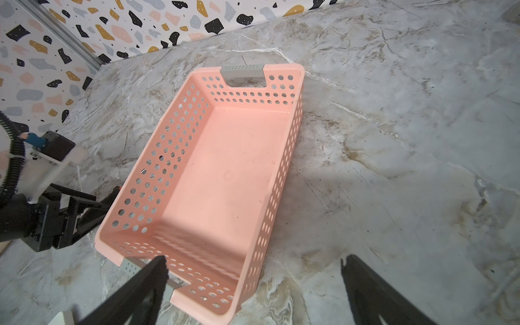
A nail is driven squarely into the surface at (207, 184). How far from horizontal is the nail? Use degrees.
90 deg.

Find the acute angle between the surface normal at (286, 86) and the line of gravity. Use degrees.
83 deg.

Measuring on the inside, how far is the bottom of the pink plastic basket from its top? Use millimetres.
80 mm.

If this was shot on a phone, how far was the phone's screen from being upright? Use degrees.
58 deg.

